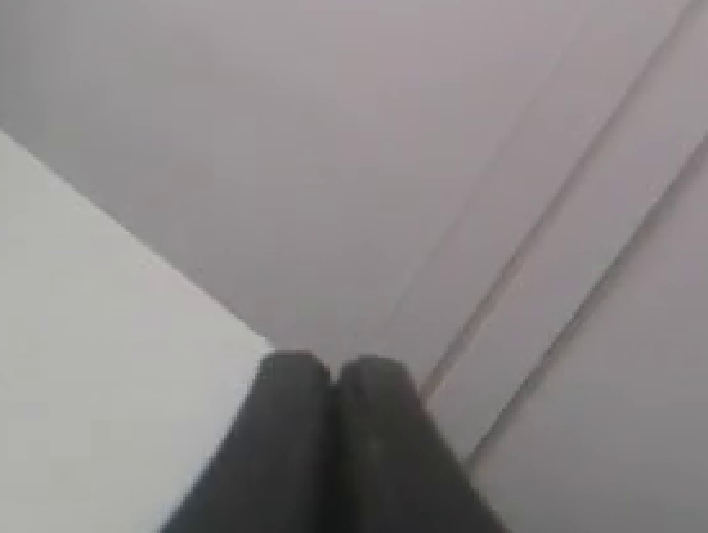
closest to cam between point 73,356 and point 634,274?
point 73,356
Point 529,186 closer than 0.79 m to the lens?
no
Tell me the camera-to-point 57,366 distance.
about 0.553 m
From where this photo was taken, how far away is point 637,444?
about 1.081 m
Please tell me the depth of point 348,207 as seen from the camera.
about 1.137 m
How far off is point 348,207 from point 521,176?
about 0.166 m
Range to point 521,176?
about 1.057 m
